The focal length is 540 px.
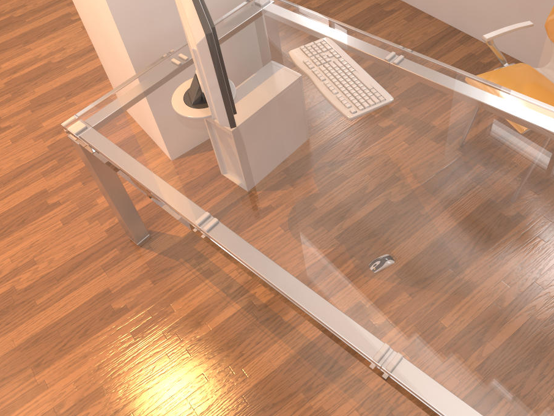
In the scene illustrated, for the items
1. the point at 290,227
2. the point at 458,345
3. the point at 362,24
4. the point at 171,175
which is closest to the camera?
the point at 458,345

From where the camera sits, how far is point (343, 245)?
1.55 m

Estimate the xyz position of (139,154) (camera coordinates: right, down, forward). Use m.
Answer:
(-0.48, -0.19, 1.90)

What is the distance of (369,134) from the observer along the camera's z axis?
1.81 meters

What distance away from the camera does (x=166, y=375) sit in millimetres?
2177

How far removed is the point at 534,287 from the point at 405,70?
955 mm

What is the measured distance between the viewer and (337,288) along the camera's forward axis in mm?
1467

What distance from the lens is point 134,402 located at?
2128 millimetres

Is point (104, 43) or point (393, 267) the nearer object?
point (393, 267)

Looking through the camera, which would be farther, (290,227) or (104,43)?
(104,43)

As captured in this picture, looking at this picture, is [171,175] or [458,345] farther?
[171,175]

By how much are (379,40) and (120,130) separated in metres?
1.06

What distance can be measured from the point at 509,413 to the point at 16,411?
6.06ft

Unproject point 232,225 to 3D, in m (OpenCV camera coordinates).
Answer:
(-0.13, 0.05, 1.65)

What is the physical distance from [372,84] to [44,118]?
221cm

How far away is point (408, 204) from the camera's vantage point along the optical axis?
1.61 meters

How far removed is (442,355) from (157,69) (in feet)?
5.08

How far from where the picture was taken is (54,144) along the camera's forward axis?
3.14 m

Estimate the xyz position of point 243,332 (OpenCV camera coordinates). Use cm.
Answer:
(-14, 51, 225)

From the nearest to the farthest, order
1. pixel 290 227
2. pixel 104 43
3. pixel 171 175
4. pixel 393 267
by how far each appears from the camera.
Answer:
pixel 393 267, pixel 290 227, pixel 171 175, pixel 104 43

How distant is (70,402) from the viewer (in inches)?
85.2

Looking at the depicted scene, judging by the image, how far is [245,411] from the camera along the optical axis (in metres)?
2.05

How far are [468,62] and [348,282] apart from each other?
2.15m
